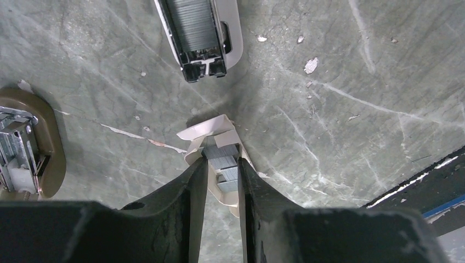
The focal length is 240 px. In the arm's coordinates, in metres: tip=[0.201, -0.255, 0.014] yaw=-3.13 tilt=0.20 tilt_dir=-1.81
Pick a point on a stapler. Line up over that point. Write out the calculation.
Stapler: pixel (200, 23)
Going straight down, the gripper lands at: (222, 156)
Offset right in the image ≈ -0.005 m
Offset up in the image ≈ 0.088 m
Image right, in the arm's axes = (cos(yaw), sin(yaw)) = (cos(-3.13), sin(-3.13)) = (-1.000, -0.012)
Image up, in the arm's axes = (-sin(yaw), cos(yaw)) = (0.012, -1.000)
Move = offset right × image right + offset up × image up = -0.005 × (-1.000, -0.012) + 0.088 × (0.012, -1.000) = (0.006, -0.088) m
Goal = tip + move = (0.201, -0.255) + (0.006, -0.088) = (0.207, -0.343) m
Length of the move = √(0.006² + (-0.088)²) = 0.088 m
Lined up to begin with (within 0.02 m)? 0.088 ≥ 0.02, so no
